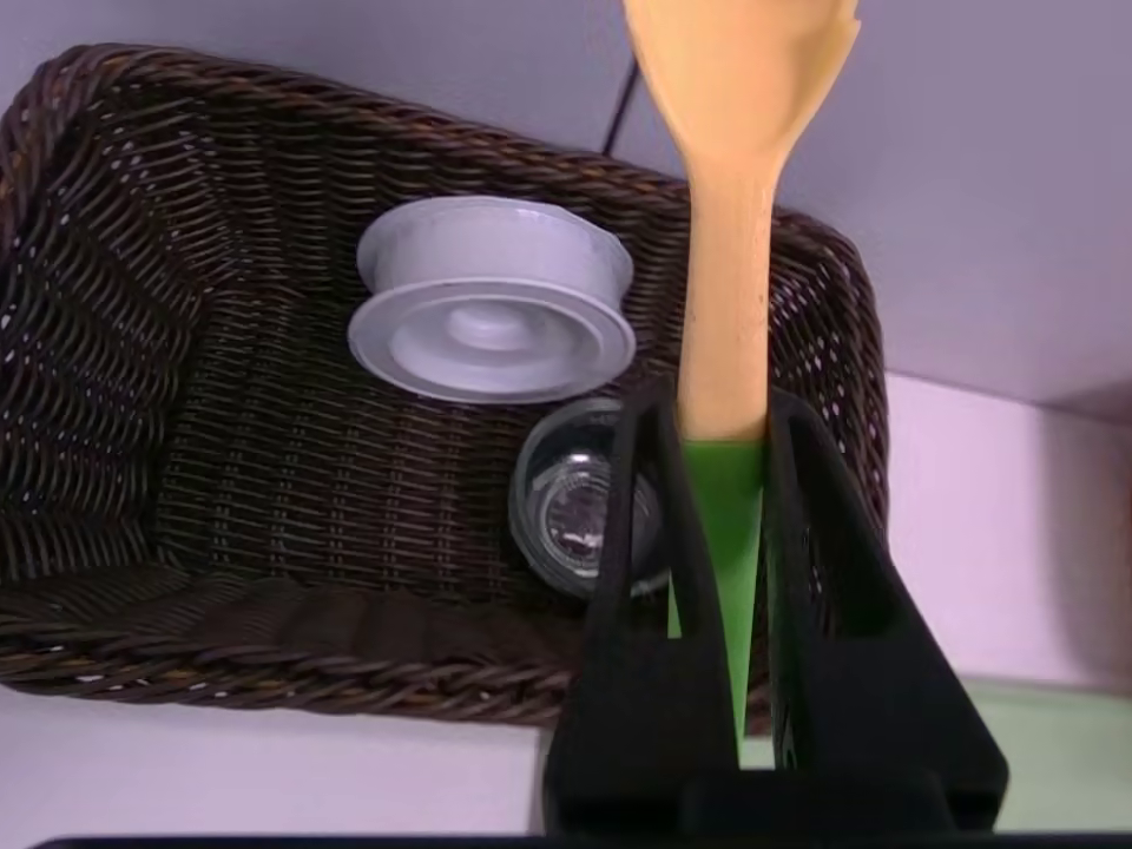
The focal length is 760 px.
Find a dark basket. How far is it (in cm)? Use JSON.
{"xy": [56, 354], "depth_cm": 24.3}
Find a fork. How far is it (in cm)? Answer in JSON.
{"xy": [729, 235], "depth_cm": 11.7}
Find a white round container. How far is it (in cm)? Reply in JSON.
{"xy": [491, 318], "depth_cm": 29.2}
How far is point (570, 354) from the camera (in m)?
0.311
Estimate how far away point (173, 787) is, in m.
0.271
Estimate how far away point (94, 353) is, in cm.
26.2
